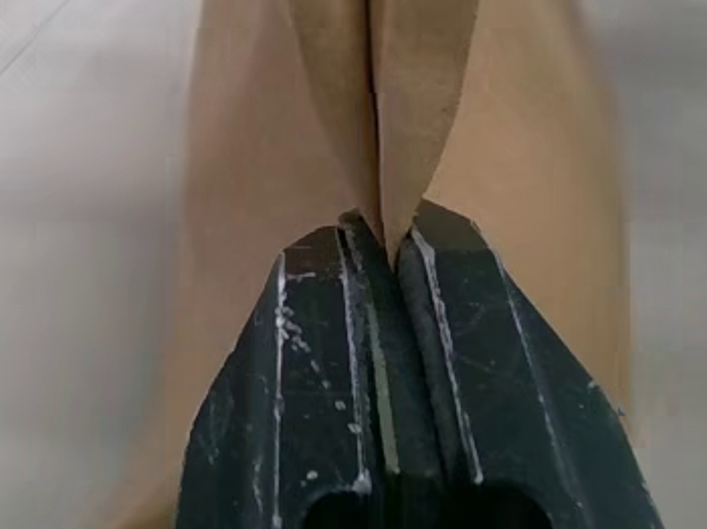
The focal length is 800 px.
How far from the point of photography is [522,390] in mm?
64

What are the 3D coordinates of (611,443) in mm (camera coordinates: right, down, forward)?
(19, 13, 63)

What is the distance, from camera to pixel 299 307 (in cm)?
7.0

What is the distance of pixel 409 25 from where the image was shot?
6.6cm

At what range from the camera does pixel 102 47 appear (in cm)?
31.7

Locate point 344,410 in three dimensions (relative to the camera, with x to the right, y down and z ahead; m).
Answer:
(-0.001, 0.011, 0.062)

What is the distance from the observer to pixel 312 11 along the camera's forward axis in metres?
0.066

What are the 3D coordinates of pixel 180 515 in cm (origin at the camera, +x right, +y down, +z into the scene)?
(-1.3, 1.8, 5.9)

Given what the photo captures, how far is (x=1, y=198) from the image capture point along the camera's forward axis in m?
0.251

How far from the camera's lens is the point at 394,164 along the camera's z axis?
0.240 feet

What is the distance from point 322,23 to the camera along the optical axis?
0.219ft

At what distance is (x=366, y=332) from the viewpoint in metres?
0.069
